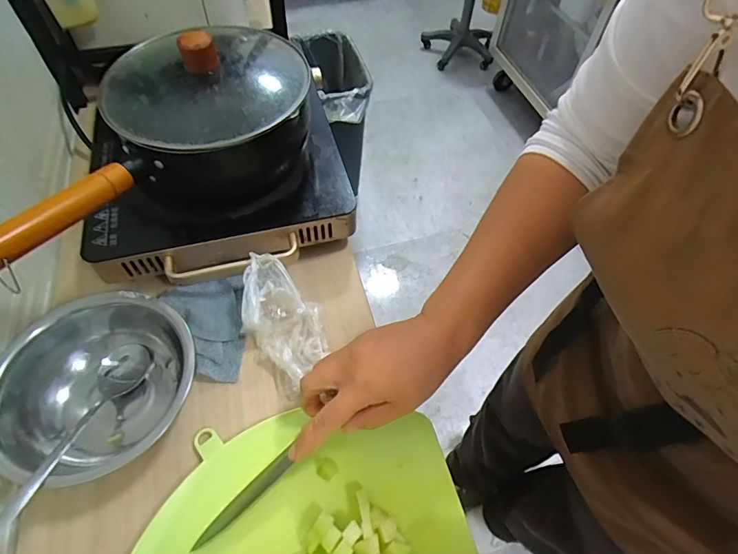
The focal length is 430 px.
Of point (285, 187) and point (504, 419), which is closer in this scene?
point (285, 187)

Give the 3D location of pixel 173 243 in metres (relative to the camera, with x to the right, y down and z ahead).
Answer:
(-0.202, -0.035, 0.448)

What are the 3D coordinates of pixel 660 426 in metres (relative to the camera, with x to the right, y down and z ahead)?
(0.232, 0.118, 0.343)

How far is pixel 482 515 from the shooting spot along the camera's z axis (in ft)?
3.373

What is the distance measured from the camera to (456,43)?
84.37 inches

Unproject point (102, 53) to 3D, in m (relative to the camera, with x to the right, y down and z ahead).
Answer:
(-0.409, -0.342, 0.662)

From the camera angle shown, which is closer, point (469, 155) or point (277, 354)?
point (277, 354)

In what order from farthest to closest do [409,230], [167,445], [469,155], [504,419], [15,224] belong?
[469,155]
[409,230]
[504,419]
[167,445]
[15,224]

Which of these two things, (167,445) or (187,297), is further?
(187,297)

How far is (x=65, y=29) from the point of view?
638 millimetres

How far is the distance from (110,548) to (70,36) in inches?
27.43

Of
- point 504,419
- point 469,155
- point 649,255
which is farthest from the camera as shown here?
point 469,155

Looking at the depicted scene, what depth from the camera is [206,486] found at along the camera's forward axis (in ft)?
1.205

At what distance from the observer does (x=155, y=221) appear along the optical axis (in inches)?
17.83

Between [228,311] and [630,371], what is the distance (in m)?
0.387

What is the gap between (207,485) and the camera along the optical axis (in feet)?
1.206

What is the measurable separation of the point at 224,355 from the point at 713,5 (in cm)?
43.4

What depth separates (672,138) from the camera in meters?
0.230

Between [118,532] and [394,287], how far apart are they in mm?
1123

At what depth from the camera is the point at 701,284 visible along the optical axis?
0.214m

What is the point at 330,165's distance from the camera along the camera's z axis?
1.675 ft

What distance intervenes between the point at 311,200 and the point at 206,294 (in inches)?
6.07

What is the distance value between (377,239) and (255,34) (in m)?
1.097
